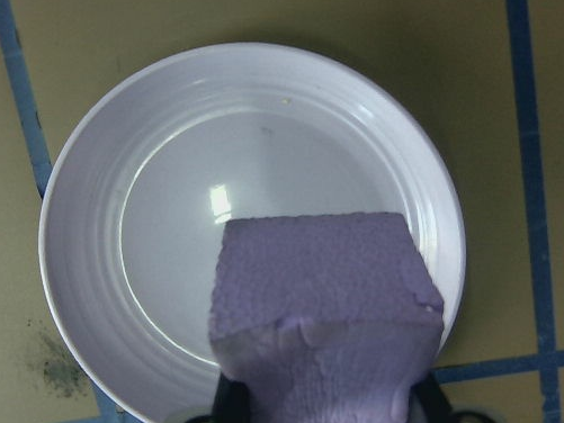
Q: Looking at this photo, what's the depth of the spot at pixel [278, 248] (centimetres)? Use a full sentence.
A: The distance between the lens and the spot at pixel [278, 248] is 16.2 cm.
Q: Tell me whether the spot at pixel [270, 405] is closer to the camera than the spot at pixel [173, 134]. True or false?
A: true
Q: If I'm looking through this camera, how far away is the spot at pixel [535, 273] (centimetres)? Use a full sentence.
A: The spot at pixel [535, 273] appears at a camera distance of 26.7 cm.
Q: depth of the spot at pixel [480, 255]
Measure in centimetres. Use a full sentence.
A: Looking through the camera, the spot at pixel [480, 255] is about 26.6 cm away.
Q: How far is the spot at pixel [207, 119] from where the picture was taken (centimetres)? Use a full sentence.
A: From where the picture was taken, the spot at pixel [207, 119] is about 25.0 cm away.
